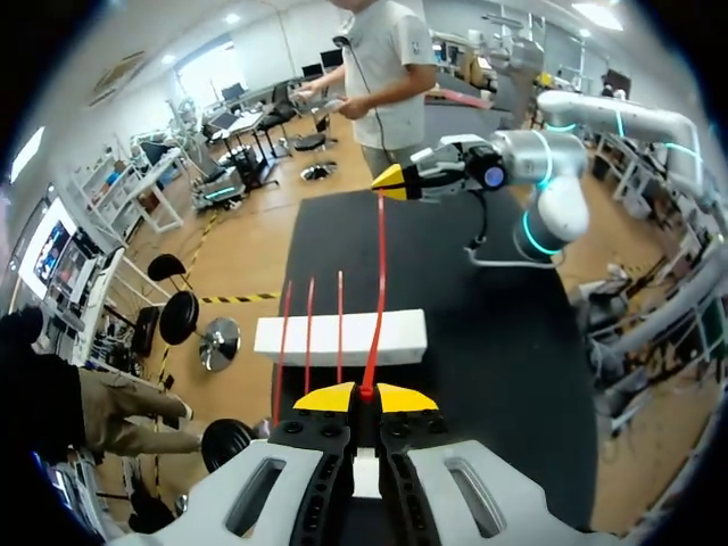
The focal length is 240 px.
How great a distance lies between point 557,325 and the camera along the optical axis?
1.350ft

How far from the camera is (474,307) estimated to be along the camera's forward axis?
468mm

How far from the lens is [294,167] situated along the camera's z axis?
7.800 feet

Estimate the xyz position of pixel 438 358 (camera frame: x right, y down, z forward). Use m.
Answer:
(0.130, 0.147, 0.424)

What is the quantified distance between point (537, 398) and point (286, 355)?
1.560 ft

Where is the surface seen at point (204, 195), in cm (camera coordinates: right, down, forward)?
(-181.7, -94.4, 207.6)

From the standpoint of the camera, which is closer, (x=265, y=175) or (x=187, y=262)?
(x=187, y=262)

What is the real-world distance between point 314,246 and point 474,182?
0.42 meters

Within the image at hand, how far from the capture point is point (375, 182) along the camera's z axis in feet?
1.03

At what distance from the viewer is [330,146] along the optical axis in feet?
8.39

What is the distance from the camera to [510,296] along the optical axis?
46.9 cm

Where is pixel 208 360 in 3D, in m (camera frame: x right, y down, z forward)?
(-1.048, 0.517, 1.259)

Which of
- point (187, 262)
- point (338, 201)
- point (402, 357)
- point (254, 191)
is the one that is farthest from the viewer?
point (254, 191)

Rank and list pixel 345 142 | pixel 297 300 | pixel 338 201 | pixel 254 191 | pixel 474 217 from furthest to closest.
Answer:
pixel 345 142 → pixel 254 191 → pixel 338 201 → pixel 474 217 → pixel 297 300

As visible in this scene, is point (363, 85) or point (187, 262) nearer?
point (363, 85)

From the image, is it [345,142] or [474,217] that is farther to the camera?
[345,142]

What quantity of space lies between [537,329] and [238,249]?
2.03 m

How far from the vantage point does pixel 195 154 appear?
1.78 metres

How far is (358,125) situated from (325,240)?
0.50m

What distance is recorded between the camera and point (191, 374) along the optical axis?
123.1 centimetres

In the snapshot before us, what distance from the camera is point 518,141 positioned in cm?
27.3

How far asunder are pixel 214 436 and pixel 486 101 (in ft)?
7.76

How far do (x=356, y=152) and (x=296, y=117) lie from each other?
6.817 feet
